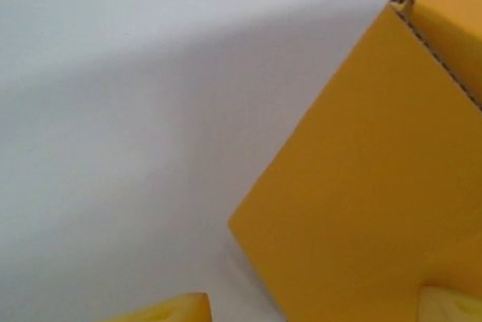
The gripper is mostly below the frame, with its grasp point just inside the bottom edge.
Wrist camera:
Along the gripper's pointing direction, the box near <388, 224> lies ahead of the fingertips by 0.4 inches.
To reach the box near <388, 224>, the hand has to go right.
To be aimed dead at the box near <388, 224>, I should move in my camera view up.
